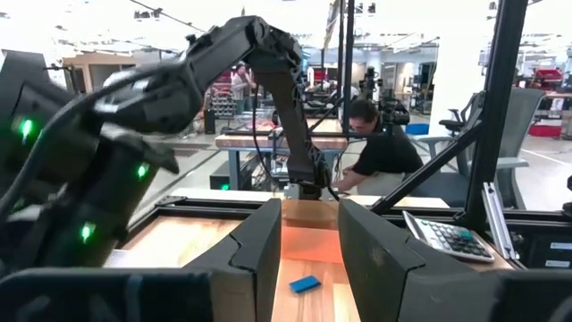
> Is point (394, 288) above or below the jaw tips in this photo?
In the photo, point (394, 288) is below the jaw tips.
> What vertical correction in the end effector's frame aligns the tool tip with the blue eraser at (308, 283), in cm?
It's 28.4 cm down in the gripper's frame.
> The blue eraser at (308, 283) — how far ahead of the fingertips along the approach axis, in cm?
Looks like 27.5 cm.
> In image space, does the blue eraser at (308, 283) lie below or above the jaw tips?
The blue eraser at (308, 283) appears below the jaw tips in the photo.
